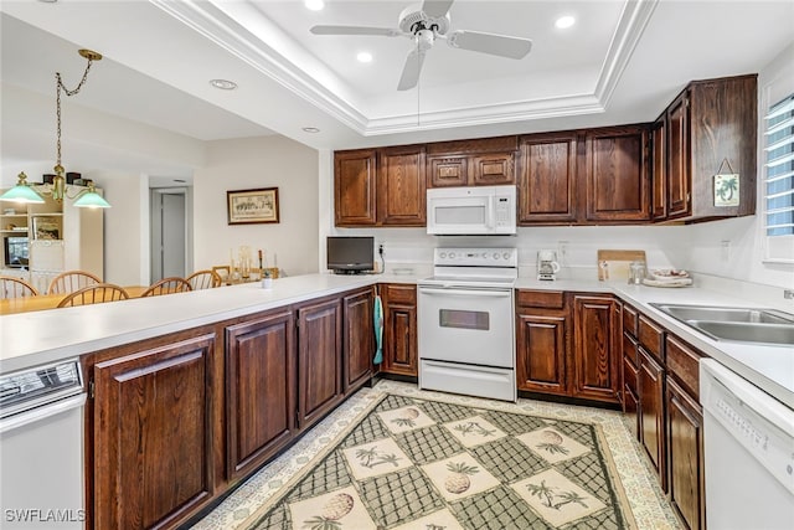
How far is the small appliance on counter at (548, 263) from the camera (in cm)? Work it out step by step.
Edges: (548, 249), (548, 280)
Real size ~ 26.8 cm
Size in the image = 280 - 249 = 31 px
Focal length ~ 380 px
Depth = focal length * real size / size in the image = 380 * 26.8 / 31 = 328.5 cm
